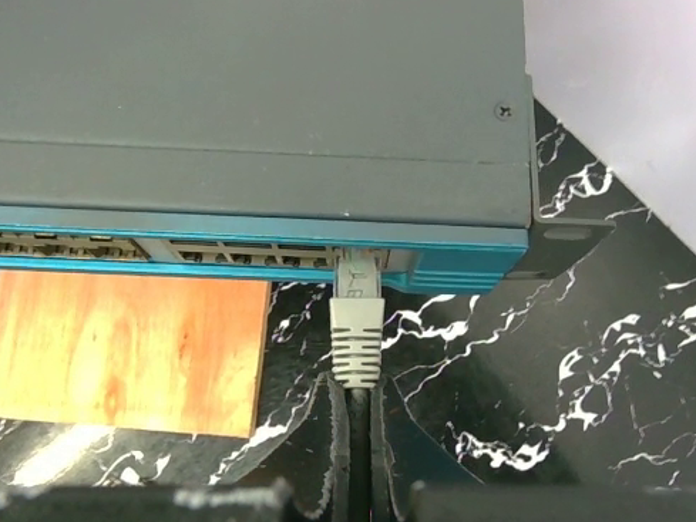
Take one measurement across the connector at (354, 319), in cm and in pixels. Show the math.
True size: about 1.2 cm
Edge pixels: (330, 319), (383, 319)
Size in pixels = 383 - 330 = 53 px
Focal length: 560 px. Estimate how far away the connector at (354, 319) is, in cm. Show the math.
Depth = focal length * true size / size in pixels = 560 * 1.2 / 53 = 12.7 cm
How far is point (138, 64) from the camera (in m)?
0.130
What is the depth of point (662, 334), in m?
0.419
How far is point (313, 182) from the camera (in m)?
0.125
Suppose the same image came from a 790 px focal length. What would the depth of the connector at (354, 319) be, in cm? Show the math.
Depth = focal length * true size / size in pixels = 790 * 1.2 / 53 = 17.9 cm
